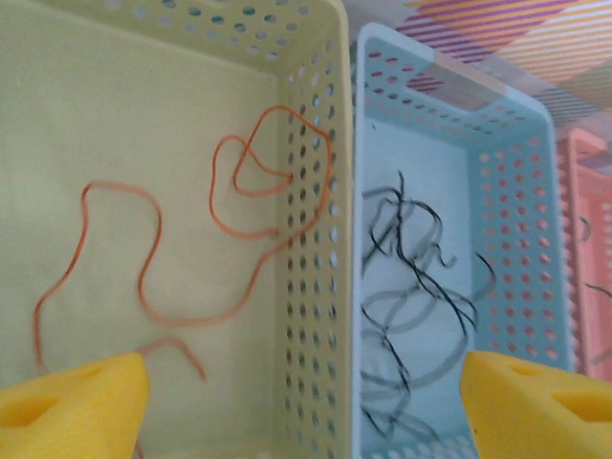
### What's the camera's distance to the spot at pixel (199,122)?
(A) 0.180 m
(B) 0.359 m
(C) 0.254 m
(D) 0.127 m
C

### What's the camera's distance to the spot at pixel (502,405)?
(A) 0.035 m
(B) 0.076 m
B

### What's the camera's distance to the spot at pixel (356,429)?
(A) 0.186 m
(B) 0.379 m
A

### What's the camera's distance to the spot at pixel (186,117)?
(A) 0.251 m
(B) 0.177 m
A

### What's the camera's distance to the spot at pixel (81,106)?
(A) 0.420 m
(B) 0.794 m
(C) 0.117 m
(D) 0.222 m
D

